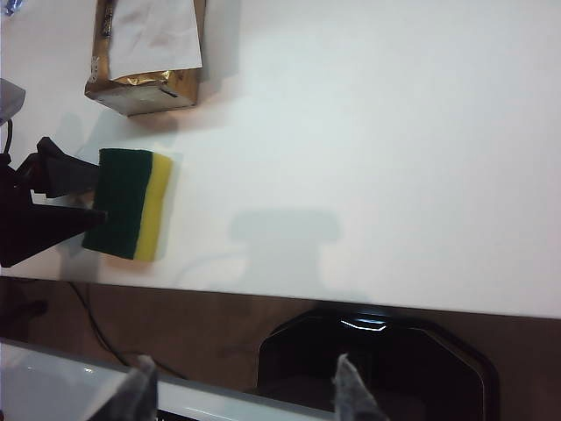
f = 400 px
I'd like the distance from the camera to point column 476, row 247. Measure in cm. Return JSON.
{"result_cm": 26.1}
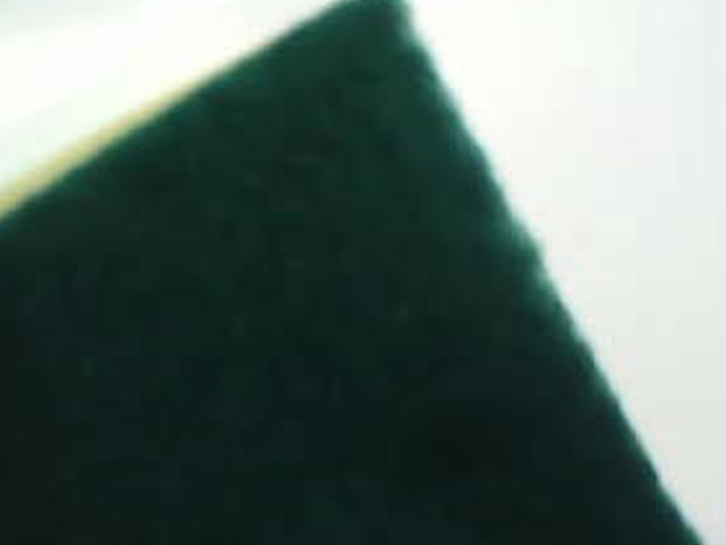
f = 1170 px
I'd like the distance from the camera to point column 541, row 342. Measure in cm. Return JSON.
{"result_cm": 14.6}
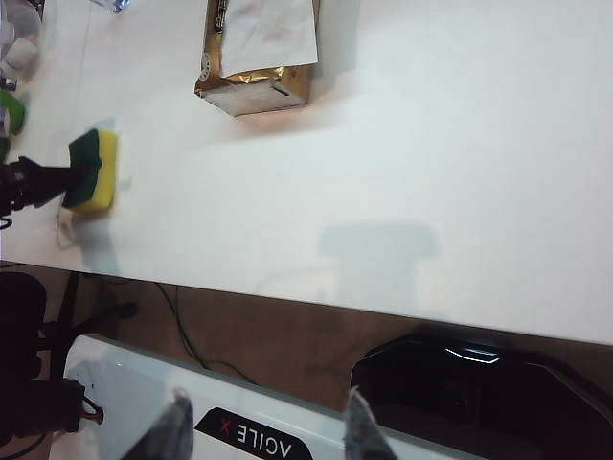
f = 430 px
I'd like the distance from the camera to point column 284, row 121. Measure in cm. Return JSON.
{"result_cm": 41.1}
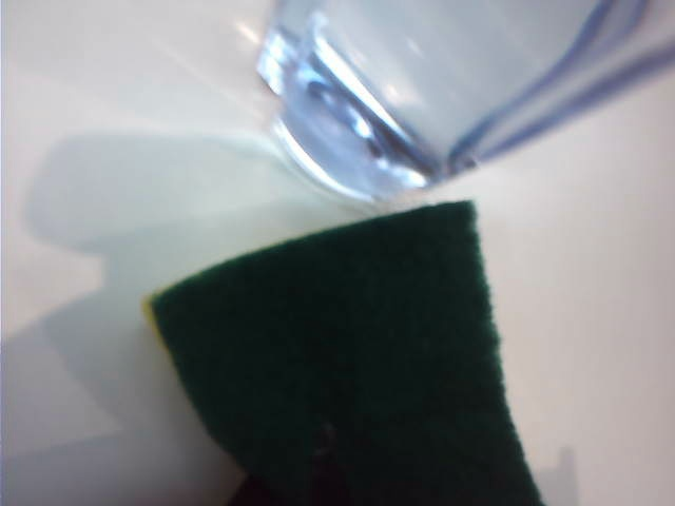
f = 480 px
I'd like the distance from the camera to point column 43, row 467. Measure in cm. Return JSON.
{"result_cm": 9.8}
